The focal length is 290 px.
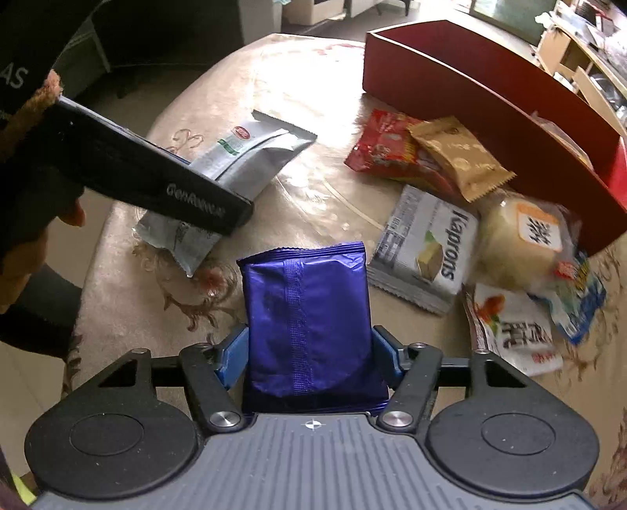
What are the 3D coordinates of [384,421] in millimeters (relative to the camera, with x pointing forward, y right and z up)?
(57, 15, -34)

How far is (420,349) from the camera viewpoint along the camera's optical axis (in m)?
0.095

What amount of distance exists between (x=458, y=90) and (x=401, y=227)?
0.431 ft

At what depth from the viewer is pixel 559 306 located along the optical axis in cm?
14.8

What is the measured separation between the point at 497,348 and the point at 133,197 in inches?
8.15

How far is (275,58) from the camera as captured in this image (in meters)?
0.299

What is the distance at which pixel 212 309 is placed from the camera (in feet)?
0.569

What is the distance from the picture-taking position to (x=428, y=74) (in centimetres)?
19.2

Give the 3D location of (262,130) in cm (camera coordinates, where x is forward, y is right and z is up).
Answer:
(20.3, -3.9, 10.3)

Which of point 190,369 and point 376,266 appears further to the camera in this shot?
point 376,266

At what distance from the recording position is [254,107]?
254 millimetres

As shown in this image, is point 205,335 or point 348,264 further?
point 205,335

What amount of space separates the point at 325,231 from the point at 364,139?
0.285ft

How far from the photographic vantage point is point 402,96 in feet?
0.752

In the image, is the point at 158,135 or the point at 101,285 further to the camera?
the point at 158,135

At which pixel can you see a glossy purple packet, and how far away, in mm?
(310,314), 135 mm

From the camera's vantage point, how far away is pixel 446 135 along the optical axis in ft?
0.631

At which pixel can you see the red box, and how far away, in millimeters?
(470,102), 183 millimeters

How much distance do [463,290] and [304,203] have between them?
4.88 inches
